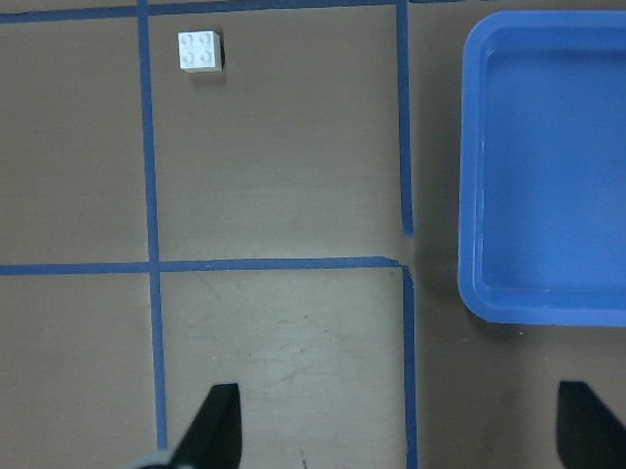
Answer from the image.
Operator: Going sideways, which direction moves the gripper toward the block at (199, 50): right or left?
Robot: left
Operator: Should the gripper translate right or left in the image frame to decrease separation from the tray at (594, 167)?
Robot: right
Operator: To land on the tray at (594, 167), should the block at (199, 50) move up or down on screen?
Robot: down
